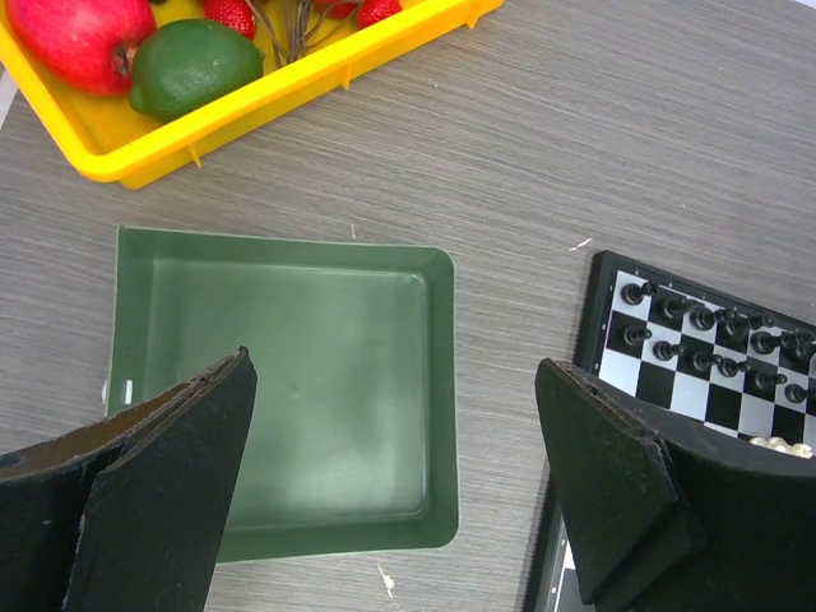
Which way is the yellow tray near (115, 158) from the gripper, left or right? left
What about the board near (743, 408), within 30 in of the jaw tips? yes
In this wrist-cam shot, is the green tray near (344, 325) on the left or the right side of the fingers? left
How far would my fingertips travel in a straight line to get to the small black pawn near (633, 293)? around 11.8 in
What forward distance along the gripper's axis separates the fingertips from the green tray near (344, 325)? around 5.3 in
